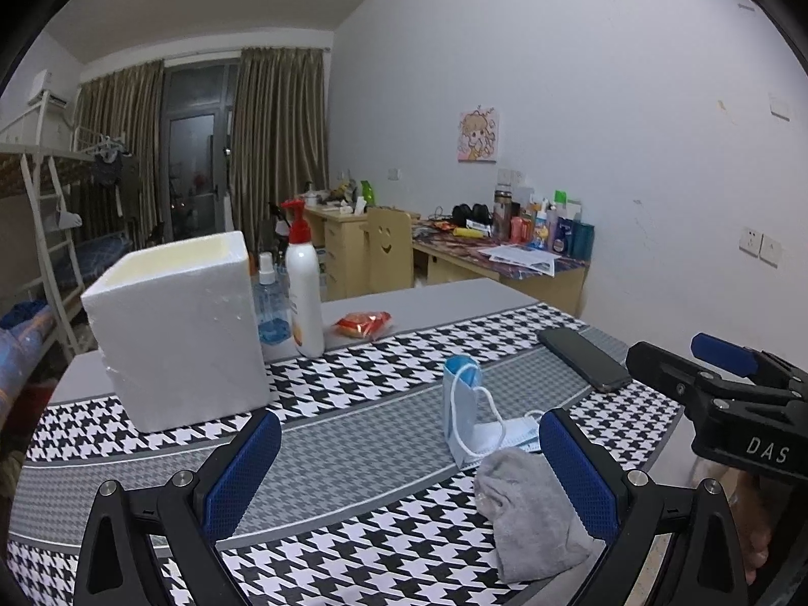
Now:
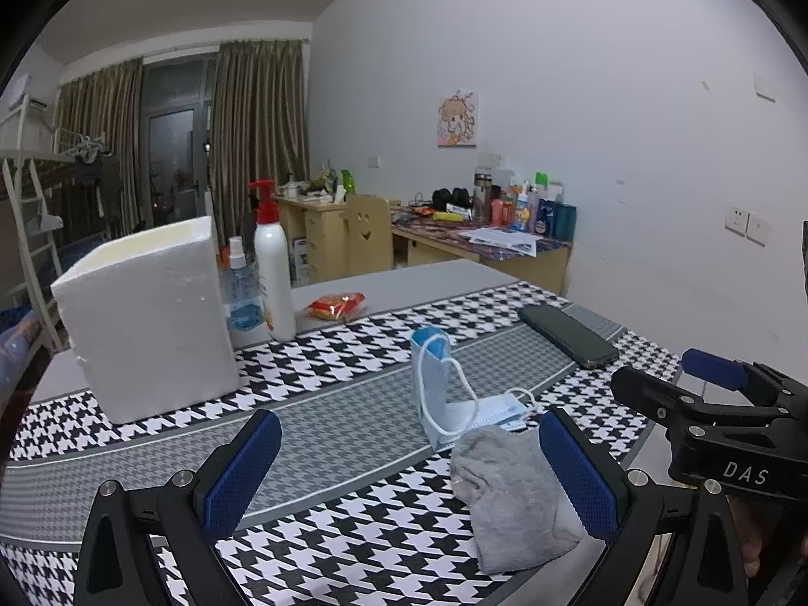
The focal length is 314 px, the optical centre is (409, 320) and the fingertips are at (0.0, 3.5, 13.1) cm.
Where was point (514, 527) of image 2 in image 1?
[532, 540]
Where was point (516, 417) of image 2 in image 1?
[535, 439]
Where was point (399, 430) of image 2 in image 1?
[427, 449]
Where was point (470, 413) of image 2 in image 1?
[495, 435]
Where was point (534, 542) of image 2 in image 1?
[549, 554]
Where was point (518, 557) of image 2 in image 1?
[535, 568]
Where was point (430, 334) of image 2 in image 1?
[462, 362]
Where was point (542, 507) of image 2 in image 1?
[558, 523]
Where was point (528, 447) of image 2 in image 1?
[546, 468]
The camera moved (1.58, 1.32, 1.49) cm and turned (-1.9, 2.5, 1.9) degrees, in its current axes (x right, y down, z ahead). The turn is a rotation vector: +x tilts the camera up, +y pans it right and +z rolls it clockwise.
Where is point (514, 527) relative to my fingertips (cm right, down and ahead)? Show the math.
In image 1: (532, 540)
Lens distortion: too large to triangulate
Depth by eye: about 15.2 cm
Right of the camera: about 6.4 cm
Down from the camera: about 12.6 cm
Offset = (right, down, depth) - fingertips = (6.4, 12.6, 15.2) - (0.0, 3.5, 13.1) = (6.4, 9.1, 2.1) cm
Is that point where the fingertips would close? no
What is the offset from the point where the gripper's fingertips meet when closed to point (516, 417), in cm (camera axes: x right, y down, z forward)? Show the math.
In image 1: (535, 439)
Lens distortion: too large to triangulate
Depth by eye: about 25.1 cm
Right of the camera: about 9.3 cm
Down from the camera: about 8.4 cm
Offset = (right, down, depth) - fingertips = (9.3, 8.4, 25.1) - (0.0, 3.5, 13.1) = (9.3, 4.9, 12.0) cm
Is that point where the fingertips would close? no
